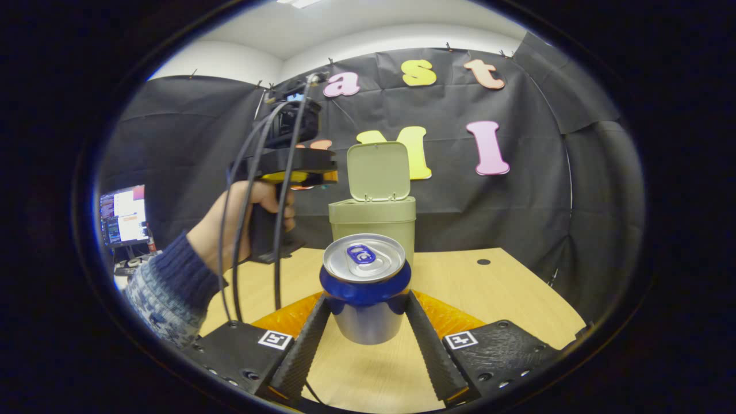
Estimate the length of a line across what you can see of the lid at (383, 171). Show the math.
True size ≈ 19.2 cm
Opposite edges: (347, 174), (409, 169)
Apparent size = √((409 − 347)² + (174 − 169)²) = 62 px
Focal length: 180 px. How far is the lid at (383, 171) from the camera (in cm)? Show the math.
Depth = focal length × true size ÷ apparent size = 180 × 19.2 ÷ 62 = 55.7 cm
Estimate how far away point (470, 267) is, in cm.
56.8
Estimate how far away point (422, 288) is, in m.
0.49
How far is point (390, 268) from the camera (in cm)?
10.9
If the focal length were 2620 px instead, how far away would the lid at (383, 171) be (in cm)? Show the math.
Depth = focal length × true size ÷ apparent size = 2620 × 19.2 ÷ 62 = 811.4 cm
